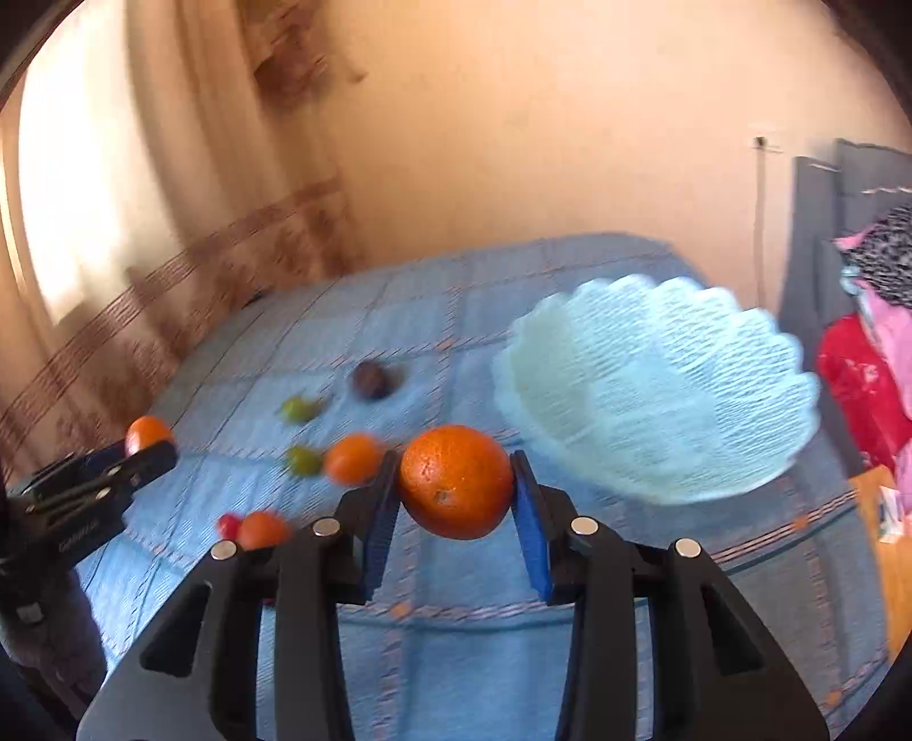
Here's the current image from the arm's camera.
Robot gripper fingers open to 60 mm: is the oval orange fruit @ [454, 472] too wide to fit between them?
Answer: No.
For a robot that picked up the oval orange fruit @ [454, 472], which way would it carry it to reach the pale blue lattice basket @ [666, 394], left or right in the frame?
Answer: right
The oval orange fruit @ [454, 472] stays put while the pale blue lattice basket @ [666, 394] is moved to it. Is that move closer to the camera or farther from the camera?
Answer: closer
